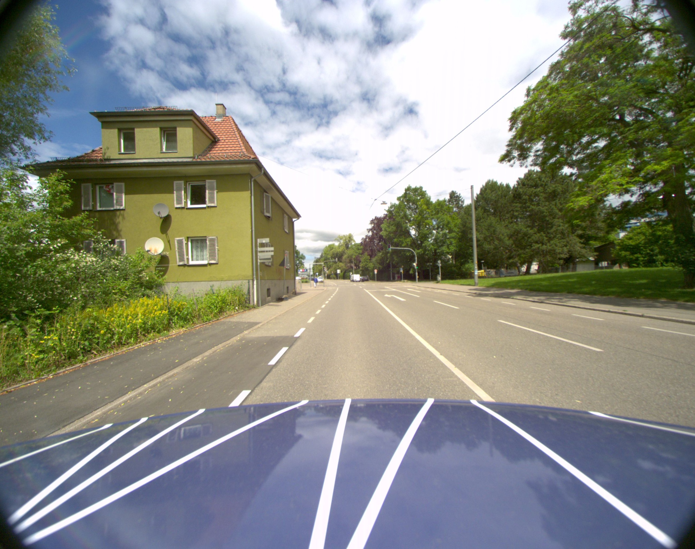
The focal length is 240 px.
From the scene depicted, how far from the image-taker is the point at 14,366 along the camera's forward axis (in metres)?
3.78

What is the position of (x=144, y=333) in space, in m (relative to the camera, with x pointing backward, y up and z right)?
(-5.97, -1.36, -4.99)

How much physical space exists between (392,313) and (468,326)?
332cm

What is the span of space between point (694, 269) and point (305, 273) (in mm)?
51756

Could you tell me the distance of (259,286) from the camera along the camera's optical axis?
12457 mm

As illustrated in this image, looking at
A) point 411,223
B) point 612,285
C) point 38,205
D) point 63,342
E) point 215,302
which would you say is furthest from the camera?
point 411,223

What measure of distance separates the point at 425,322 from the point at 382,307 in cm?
401

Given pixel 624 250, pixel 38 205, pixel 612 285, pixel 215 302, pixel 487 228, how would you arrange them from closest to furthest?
pixel 38 205
pixel 215 302
pixel 612 285
pixel 624 250
pixel 487 228

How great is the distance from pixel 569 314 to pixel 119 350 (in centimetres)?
1393

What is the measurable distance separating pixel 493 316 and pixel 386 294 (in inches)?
437

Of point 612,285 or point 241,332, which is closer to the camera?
point 241,332

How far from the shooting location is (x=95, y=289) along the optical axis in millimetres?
7357

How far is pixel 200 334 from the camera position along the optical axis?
23.2ft

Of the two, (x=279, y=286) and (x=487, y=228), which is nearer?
(x=279, y=286)

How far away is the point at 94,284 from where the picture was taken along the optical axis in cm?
776

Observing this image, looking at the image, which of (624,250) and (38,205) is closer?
(38,205)

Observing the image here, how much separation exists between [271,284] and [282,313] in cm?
375

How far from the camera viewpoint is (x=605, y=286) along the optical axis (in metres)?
15.6

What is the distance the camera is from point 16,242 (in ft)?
15.5

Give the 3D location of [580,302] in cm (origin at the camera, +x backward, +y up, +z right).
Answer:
(-1131, -117, 1075)

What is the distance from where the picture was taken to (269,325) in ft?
28.6

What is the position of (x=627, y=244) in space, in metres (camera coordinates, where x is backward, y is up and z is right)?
(-24.40, 3.30, 27.89)

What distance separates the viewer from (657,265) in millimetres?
22363
